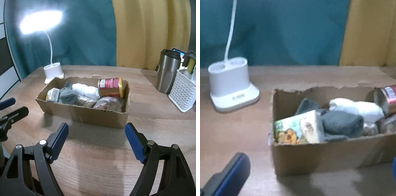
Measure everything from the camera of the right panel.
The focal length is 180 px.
Measured from the camera, the carton at (299, 129) is 212mm away.
From the viewpoint of this photo, the point at (290, 74) is 493mm away.
The segment joining the carton at (299, 129) and the point at (290, 74) has a length of 299mm.
Of the point at (347, 97) and the point at (251, 67), the more remote from the camera is the point at (251, 67).
